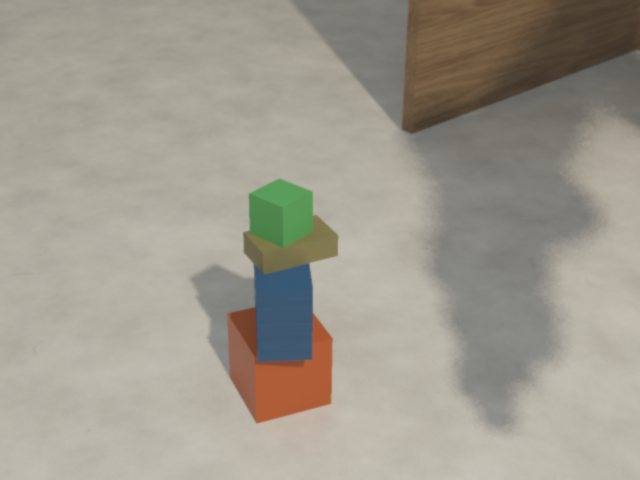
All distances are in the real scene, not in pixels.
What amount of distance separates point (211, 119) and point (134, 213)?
20.6 centimetres

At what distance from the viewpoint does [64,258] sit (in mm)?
781

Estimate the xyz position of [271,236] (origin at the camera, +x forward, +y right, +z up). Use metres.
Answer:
(0.576, -0.027, 0.002)

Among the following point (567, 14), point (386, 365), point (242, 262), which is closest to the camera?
point (386, 365)

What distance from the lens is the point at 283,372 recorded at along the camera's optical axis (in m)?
0.60

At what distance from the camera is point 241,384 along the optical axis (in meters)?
0.63

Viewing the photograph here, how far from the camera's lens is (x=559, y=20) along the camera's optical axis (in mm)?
1081

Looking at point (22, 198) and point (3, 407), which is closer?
point (3, 407)

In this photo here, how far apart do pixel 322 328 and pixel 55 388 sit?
174mm

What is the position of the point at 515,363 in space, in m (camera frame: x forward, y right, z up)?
(0.669, 0.128, -0.081)

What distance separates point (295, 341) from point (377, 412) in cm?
8.1

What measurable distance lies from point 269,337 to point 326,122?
1.554 ft

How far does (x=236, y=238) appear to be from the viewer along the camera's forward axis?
81.1 cm

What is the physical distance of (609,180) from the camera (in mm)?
909

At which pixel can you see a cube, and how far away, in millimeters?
[281,212], 563 millimeters

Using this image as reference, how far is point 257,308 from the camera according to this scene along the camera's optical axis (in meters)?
0.57

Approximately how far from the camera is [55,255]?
0.79 metres

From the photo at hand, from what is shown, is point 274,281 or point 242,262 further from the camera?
point 242,262
